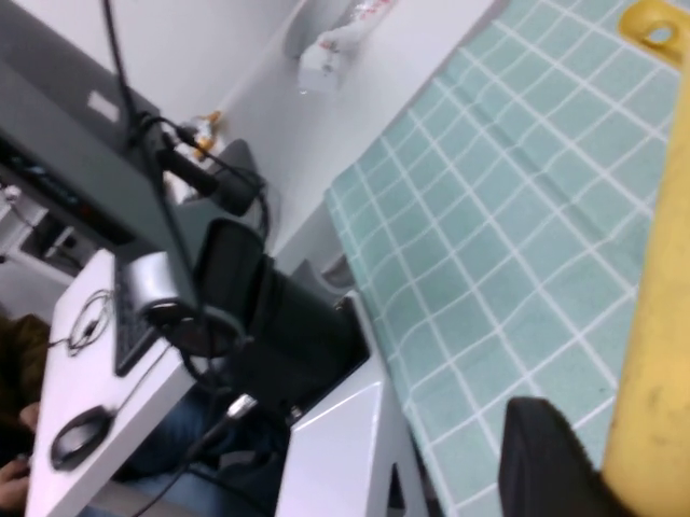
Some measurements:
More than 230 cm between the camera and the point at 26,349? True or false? false
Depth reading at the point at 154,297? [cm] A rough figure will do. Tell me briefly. Looks like 43 cm.
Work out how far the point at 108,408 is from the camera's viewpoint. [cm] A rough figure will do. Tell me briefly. It's 85 cm away.
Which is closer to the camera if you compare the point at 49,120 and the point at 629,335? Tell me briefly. The point at 629,335 is closer.
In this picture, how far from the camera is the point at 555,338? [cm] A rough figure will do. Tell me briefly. 41 cm.
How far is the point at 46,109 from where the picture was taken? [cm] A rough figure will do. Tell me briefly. 44 cm or so.
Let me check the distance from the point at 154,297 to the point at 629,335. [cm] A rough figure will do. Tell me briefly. It's about 30 cm.
